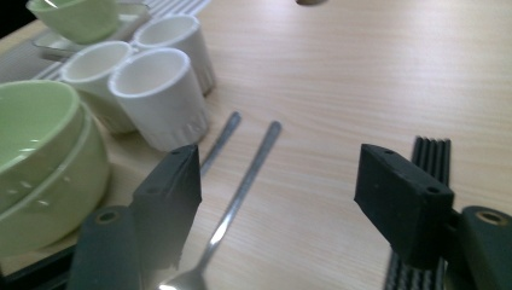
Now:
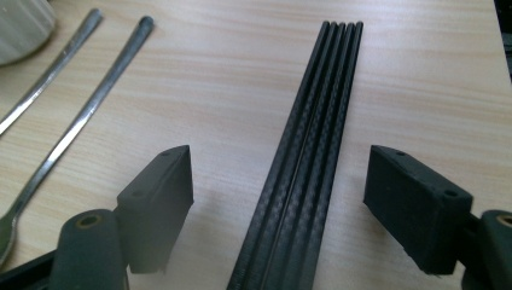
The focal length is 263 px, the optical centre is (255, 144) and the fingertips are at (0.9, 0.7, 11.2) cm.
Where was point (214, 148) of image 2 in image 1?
[342, 233]
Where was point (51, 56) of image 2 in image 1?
[206, 145]
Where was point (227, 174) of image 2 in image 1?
[355, 255]
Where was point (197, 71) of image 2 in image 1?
[319, 169]
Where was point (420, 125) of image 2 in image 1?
out of view
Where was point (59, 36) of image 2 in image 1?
[211, 131]
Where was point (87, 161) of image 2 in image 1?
[246, 232]
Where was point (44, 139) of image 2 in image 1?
[212, 211]
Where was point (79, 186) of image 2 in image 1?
[243, 252]
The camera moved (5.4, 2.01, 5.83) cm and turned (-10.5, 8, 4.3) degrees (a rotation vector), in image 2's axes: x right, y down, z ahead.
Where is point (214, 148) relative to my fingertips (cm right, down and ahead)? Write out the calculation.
Match in image 1: (342, 233)
Lens distortion: small
Without the rotation = (342, 233) rotated by (10.5, -8, -4.3) degrees = (304, 175)
Shift in x = 304 − 214 = 90 px
Pixels from centre = 304 − 255 = 49 px
Depth = (focal length × move right − pixels from centre × move ahead) ÷ shift = (263 × 5.4 − 49 × 5.83) ÷ 90 = (1420.2 − 285.67) ÷ 90 = 1134.53 ÷ 90 = 12.6 cm
Right of the camera = (x − centre x) × depth ÷ focal length = (214 − 255) × 12.6 ÷ 263 = -2.0 cm
Down from the camera = (y − centre y) × depth ÷ focal length = (148 − 144) × 12.6 ÷ 263 = 0.2 cm
Offset = (right, down, depth) − fingertips = (-2.0, 0.2, 12.6) − (0.9, 0.7, 11.2) = (-2.9, -0.5, 1.4) cm
Between the fingers? maybe
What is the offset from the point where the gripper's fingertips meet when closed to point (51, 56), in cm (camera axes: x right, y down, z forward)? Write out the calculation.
Match in image 1: (206, 145)
Lens distortion: small
Without the rotation = (206, 145) rotated by (10.5, -8, -4.3) degrees = (164, 101)
Shift in x = 164 − 51 = 113 px
Pixels from centre = 164 − 255 = -91 px
Depth = (focal length × move right − pixels from centre × move ahead) ÷ shift = (263 × 5.4 − (-91) × 5.83) ÷ 113 = (1420.2 − (-530.53)) ÷ 113 = 1950.73 ÷ 113 = 17.3 cm
Right of the camera ≈ -13.6 cm
Down from the camera ≈ -5.9 cm
Offset = (right, down, depth) − fingertips = (-13.6, -5.9, 17.3) − (0.9, 0.7, 11.2) = (-14.5, -6.6, 6.1) cm
Between the fingers? no
